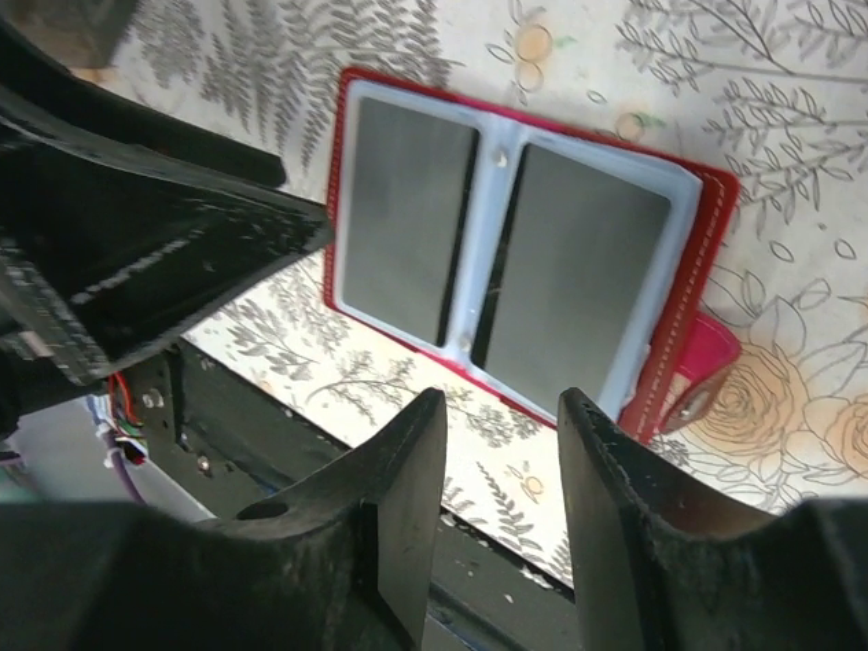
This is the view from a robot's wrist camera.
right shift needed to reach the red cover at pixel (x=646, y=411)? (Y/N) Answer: Y
